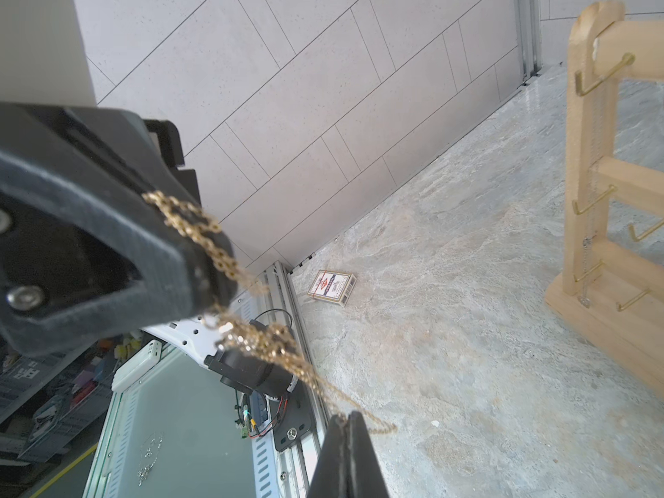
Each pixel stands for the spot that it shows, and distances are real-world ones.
As the crow flies, the spot at <189, 122> to the spot at <14, 239> is 54.9 cm.
The card box located at <332, 288> appears at a camera distance of 55.6 cm.
From where the picture was taken, the spot at <14, 239> is about 8.3 cm away.
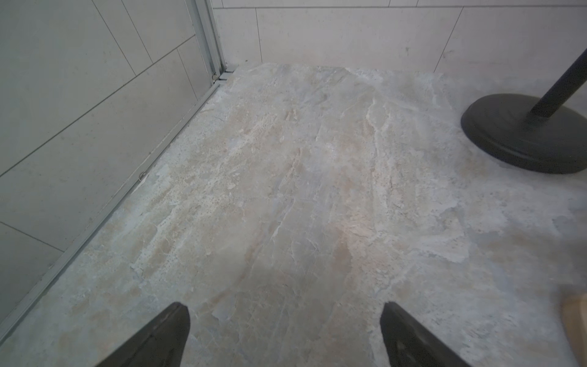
As the crow flies, the black microphone stand located at <521, 133> to the spot at <442, 72> is 16.2 cm.
The black microphone stand located at <521, 133> appears at a camera distance of 20.9 cm.
From where the picture was taken, the spot at <488, 52> is about 30.6 cm away.
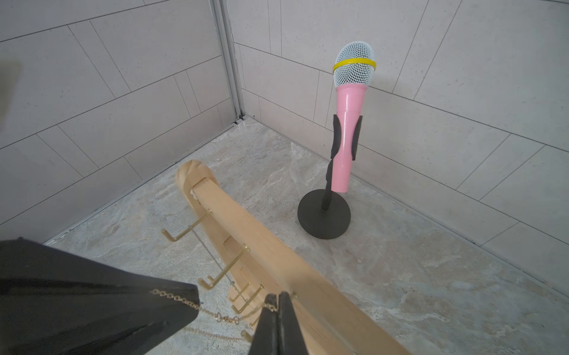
As the crow flies, the spot at <73, 26> to the spot at <430, 88> is 64.9 cm.
The spot at <256, 132> appears at a camera distance of 64.5 cm.
From where the picture was taken, the spot at <282, 169> is about 53.9 cm away.
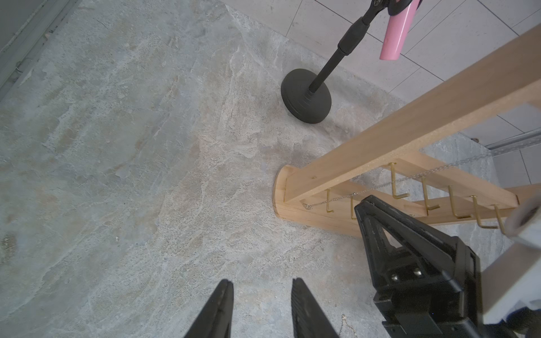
As the crow flies, the spot at <323, 262> to the spot at <150, 183> is 28.2 cm.
The spot at <150, 183> appears at a camera distance of 25.2 cm.
From where the picture was taken, the spot at <128, 276> is about 21.8 cm away.
